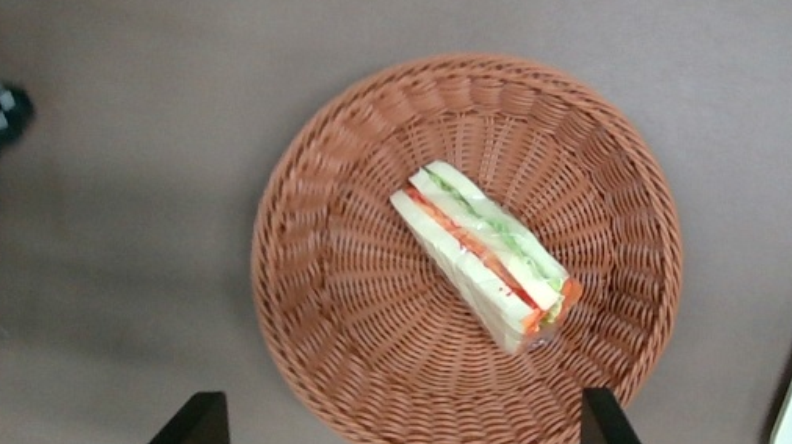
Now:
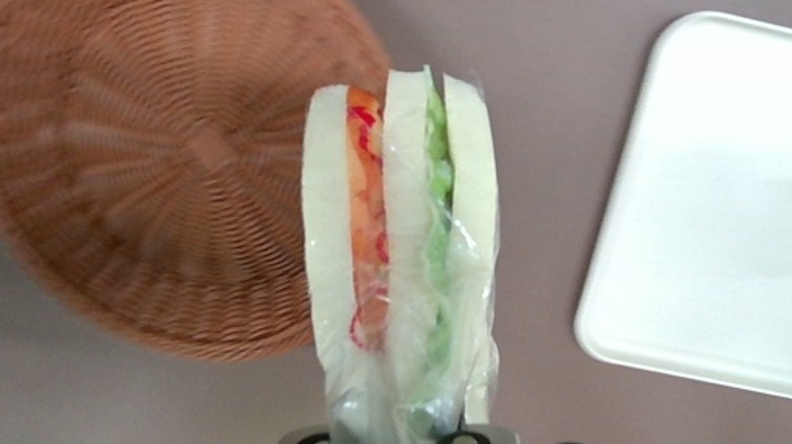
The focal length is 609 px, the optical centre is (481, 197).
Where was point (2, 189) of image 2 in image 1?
[275, 292]
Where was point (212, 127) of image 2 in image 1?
hidden
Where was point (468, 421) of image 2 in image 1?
on the gripper
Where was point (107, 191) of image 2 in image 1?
[353, 298]
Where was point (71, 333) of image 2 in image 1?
[265, 443]
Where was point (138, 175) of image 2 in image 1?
[388, 285]
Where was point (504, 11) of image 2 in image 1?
[738, 162]
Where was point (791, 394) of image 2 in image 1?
out of view
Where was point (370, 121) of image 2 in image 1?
moved
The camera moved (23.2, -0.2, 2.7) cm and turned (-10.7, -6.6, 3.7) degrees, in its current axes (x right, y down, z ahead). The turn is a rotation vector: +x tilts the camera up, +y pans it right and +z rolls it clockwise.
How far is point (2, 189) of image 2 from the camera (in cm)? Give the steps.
In image 1: (275, 292)
Lens distortion: small
Corrected for the turn = (275, 292) rotated by (10.7, 6.6, -3.7) degrees = (355, 187)
Disparity in x = 355 - 2 = 353 px
Pixels from centre = 355 - 481 = -126 px
Depth = (focal length * move right - pixels from centre * move ahead) / disparity = (609 * 23.2 - (-126) * 2.7) / 353 = (14128.8 - (-340.2)) / 353 = 14469 / 353 = 41.0 cm
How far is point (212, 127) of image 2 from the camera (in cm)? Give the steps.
In image 1: hidden, so can't triangulate
Depth by eye ~ 42.3 cm
